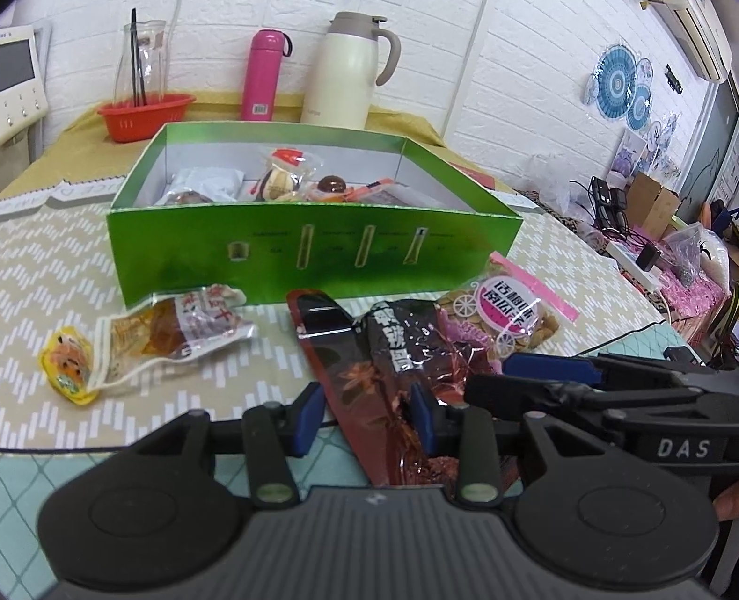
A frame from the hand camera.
Guess how far the point at (92, 308) is from the lens. -> about 6.7 inches
I need the actual distance from the point at (556, 369) to the point at (288, 143), not the on-screen one. -> about 12.9 inches
How long would a straight line from the point at (92, 308) to the point at (624, 170) be? -> about 68.0 inches
